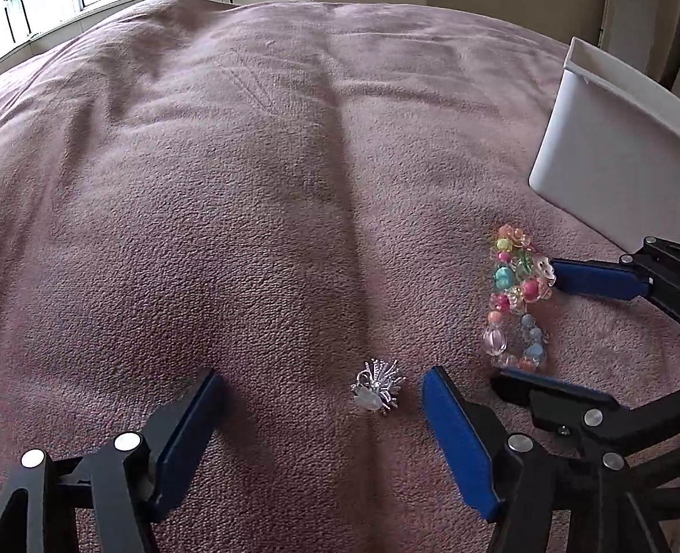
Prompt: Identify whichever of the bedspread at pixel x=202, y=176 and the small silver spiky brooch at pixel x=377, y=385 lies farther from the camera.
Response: I think the bedspread.

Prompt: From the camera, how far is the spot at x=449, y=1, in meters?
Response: The depth is 0.898 meters.

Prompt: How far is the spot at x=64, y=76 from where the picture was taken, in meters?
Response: I'd estimate 0.216 meters.

